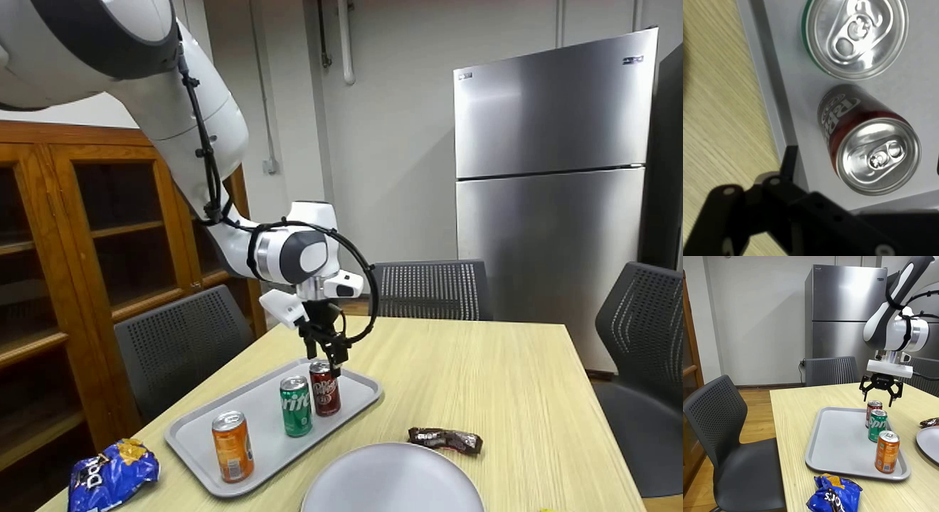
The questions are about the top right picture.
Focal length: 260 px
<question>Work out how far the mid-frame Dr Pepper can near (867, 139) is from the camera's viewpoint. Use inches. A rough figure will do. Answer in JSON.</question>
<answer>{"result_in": 6}</answer>
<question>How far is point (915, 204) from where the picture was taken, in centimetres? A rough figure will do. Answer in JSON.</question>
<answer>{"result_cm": 30}</answer>
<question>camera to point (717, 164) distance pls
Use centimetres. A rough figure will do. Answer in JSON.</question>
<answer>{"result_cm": 27}</answer>
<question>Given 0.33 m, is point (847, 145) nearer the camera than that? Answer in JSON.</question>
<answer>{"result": true}</answer>
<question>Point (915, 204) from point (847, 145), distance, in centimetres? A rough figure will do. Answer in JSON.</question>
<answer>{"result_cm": 18}</answer>
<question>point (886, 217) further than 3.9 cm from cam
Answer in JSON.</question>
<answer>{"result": true}</answer>
